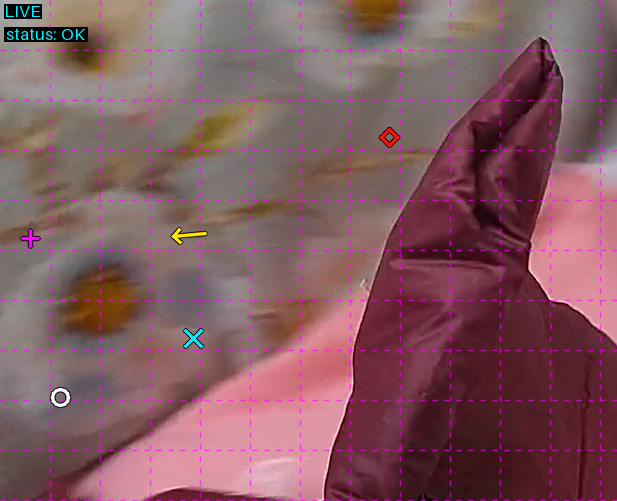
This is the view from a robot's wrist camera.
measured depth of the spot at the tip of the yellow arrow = 421 millimeters.
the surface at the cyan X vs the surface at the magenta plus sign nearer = The surface at the magenta plus sign.
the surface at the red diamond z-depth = 424 millimeters.
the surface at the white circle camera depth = 430 millimeters.
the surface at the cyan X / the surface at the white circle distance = 122 millimeters.
